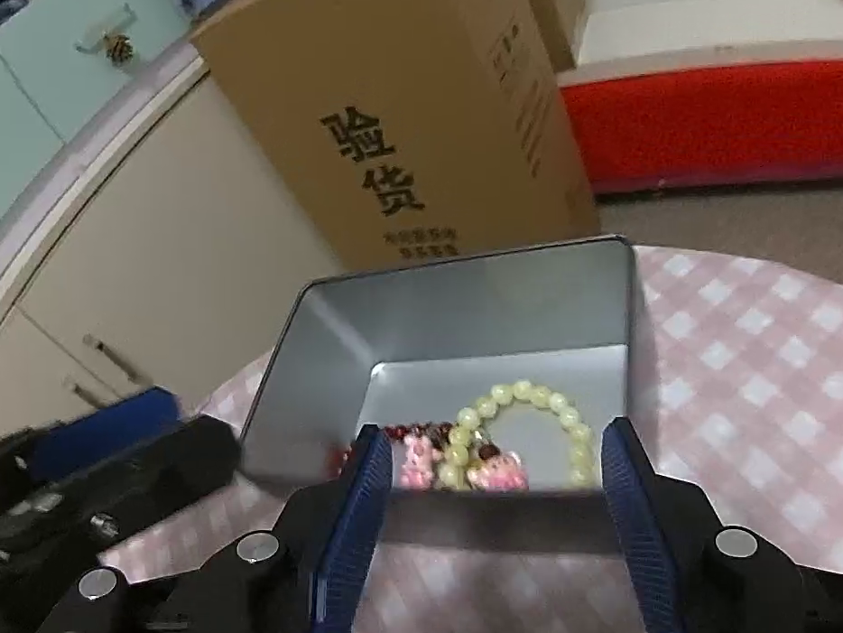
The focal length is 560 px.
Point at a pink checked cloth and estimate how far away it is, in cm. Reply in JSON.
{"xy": [833, 424], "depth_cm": 18.3}
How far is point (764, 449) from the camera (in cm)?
19.0
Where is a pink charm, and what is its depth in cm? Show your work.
Position in the image: (502, 473)
Edges: (468, 471), (524, 471)
Size in the image = 524 - 468 = 56 px
True size ≈ 2.2 cm
Distance = focal length * true size / size in the image = 560 * 2.2 / 56 = 22.0 cm
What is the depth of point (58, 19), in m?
0.61
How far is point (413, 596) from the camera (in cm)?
20.2
